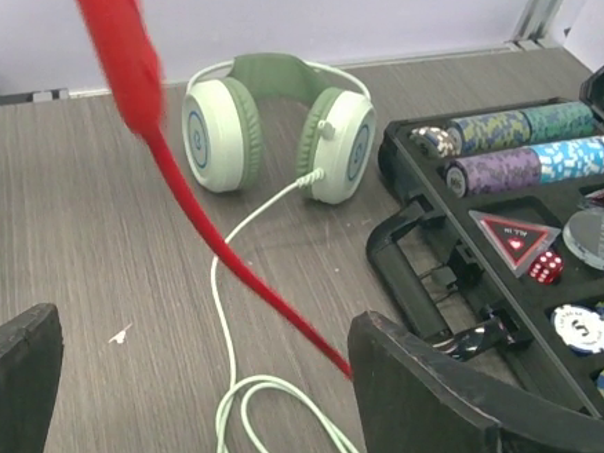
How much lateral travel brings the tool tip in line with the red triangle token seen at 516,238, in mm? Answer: right: 241
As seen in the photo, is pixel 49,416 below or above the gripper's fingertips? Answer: below
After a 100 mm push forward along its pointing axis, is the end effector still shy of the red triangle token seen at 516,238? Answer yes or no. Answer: yes
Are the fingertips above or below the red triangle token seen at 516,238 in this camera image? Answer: below
